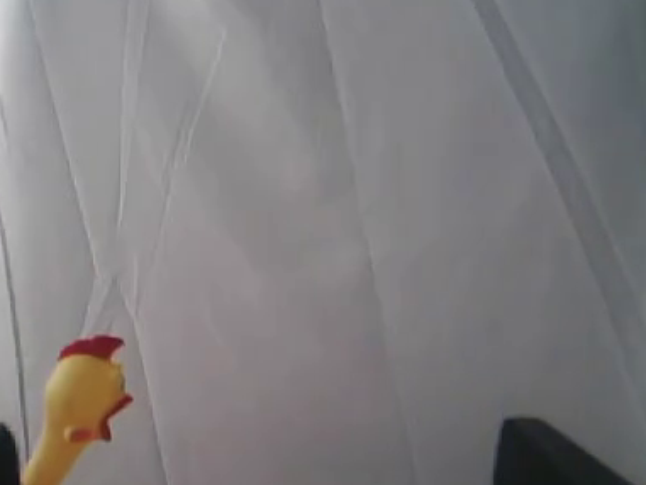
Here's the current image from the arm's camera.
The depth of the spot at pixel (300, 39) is 789 millimetres.
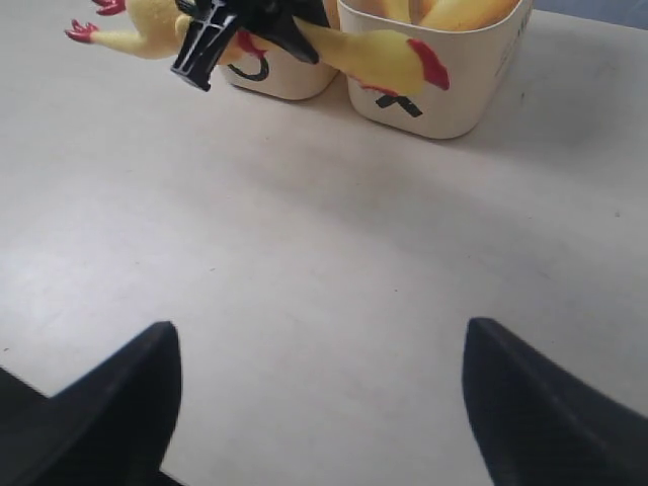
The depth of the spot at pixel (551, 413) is 80 millimetres.
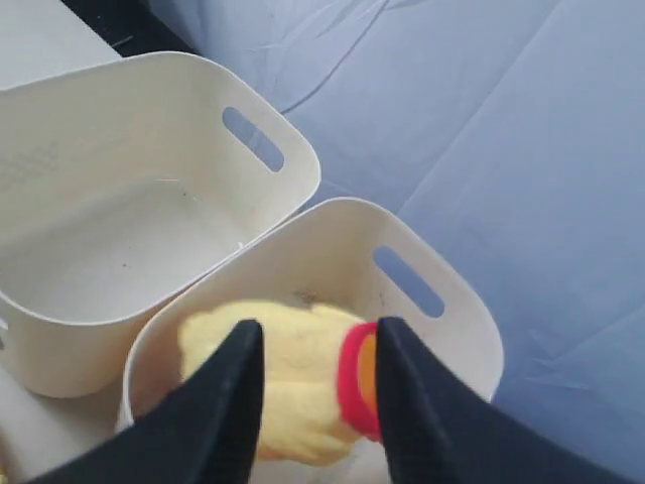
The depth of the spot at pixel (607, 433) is 581 millimetres.
